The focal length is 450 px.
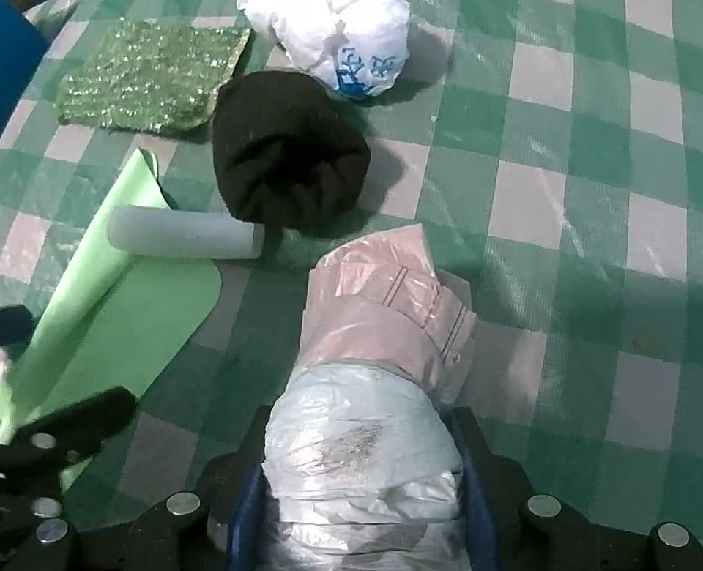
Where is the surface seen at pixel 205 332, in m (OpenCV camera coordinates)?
(-0.059, 0.018, 0.174)

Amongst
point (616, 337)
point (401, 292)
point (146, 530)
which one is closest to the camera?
point (146, 530)

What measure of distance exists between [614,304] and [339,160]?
0.118 m

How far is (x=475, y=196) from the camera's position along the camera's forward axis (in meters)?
0.174

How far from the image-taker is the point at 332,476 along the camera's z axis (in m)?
0.080

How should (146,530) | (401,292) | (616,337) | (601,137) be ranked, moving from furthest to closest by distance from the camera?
(601,137)
(616,337)
(401,292)
(146,530)

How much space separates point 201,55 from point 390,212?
0.435 ft

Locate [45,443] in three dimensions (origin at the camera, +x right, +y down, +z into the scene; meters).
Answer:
(-0.091, 0.046, 0.105)

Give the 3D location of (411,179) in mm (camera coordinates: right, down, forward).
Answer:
(24, -43, 180)

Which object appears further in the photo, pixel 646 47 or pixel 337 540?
pixel 646 47

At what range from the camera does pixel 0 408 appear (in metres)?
0.168

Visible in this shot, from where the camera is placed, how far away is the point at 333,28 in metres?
0.158

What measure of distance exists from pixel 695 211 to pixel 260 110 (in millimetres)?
183

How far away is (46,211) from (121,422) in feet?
0.430

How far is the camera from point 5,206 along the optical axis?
0.648 ft

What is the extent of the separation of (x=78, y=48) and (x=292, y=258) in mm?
215

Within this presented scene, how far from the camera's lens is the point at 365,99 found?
19.3cm

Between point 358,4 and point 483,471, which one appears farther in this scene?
point 358,4

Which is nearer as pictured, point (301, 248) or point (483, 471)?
point (483, 471)

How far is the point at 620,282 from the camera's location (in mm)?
154

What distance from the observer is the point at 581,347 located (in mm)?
151

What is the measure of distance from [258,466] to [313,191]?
0.101 m

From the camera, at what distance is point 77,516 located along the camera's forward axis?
150 mm
